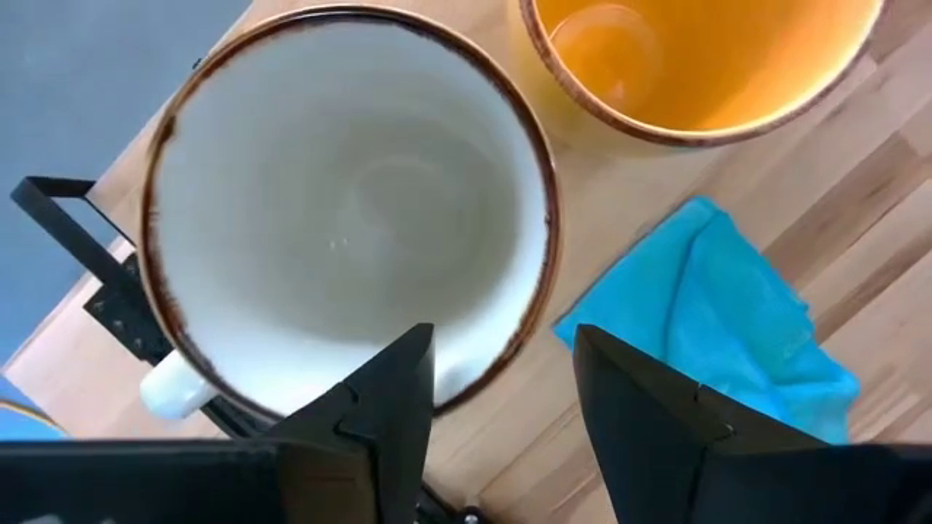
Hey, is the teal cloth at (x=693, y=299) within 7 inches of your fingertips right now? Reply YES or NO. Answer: NO
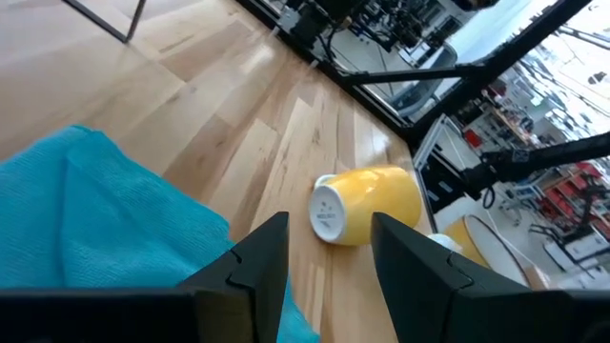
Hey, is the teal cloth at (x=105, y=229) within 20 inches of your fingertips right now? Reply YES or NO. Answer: YES
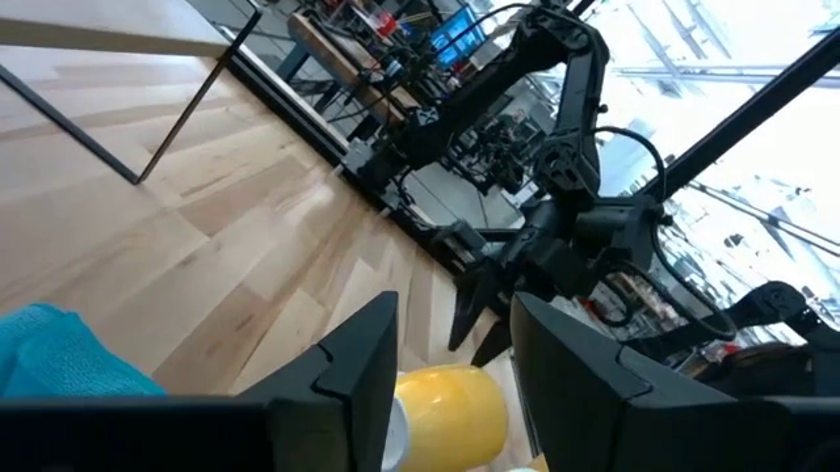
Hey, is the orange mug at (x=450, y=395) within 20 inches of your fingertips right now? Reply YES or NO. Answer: YES
